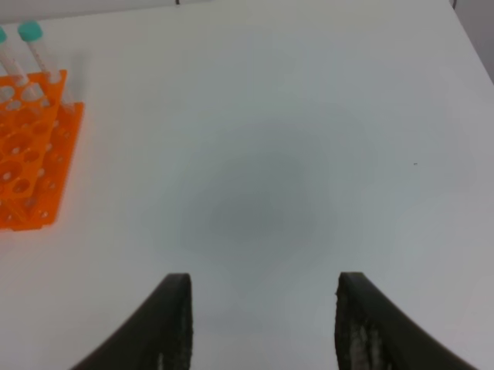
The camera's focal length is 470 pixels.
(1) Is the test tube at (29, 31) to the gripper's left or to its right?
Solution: The test tube at (29, 31)? left.
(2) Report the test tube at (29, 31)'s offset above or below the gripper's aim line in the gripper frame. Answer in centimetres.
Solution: Estimate: 3.5 centimeters up.
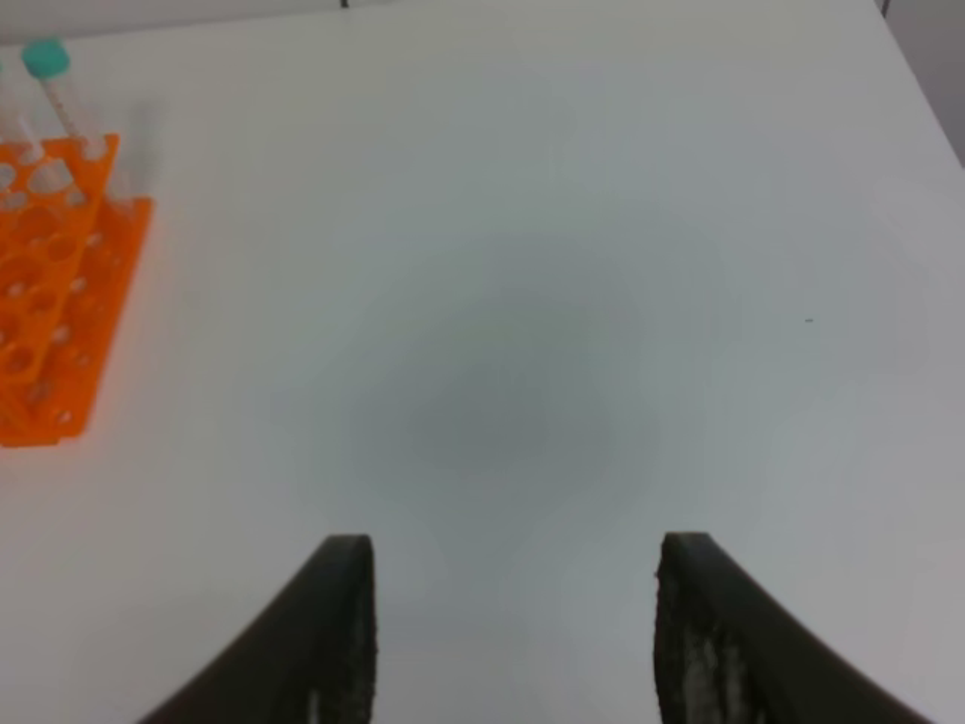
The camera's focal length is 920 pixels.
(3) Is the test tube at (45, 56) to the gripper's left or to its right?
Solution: The test tube at (45, 56)? left.
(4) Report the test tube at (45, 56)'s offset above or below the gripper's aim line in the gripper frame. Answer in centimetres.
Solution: Estimate: 3.7 centimeters up.
